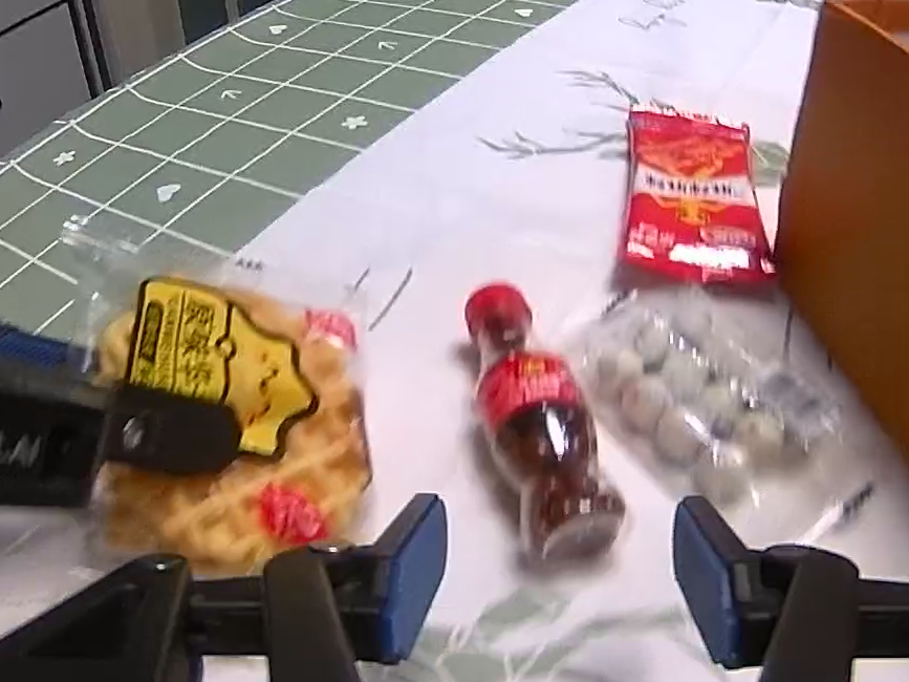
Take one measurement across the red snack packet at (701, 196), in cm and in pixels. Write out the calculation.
Physical size: about 5.4 cm
Edge pixels: (630, 192), (755, 199)
Size in pixels = sqrt((755 - 630)^2 + (199 - 192)^2) = 125 px
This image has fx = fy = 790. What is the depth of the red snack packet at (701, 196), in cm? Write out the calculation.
Depth = focal length * physical size / size in pixels = 790 * 5.4 / 125 = 34.1 cm
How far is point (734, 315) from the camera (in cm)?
28.7
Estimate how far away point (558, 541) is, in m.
0.197
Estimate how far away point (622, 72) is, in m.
0.443
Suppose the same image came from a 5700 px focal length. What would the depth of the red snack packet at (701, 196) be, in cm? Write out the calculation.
Depth = focal length * physical size / size in pixels = 5700 * 5.4 / 125 = 246.2 cm
